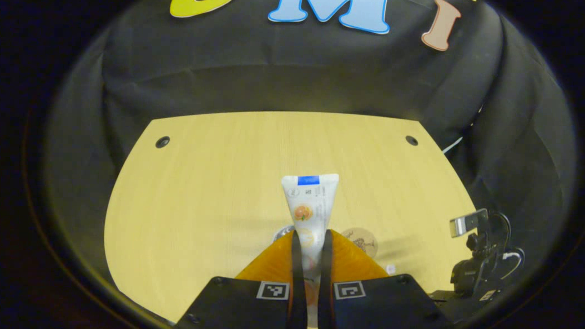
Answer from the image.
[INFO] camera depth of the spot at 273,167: 47.2 centimeters
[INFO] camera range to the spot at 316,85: 58.6 centimeters
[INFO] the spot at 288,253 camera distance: 10.8 centimeters
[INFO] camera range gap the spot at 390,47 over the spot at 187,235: 9.6 centimeters
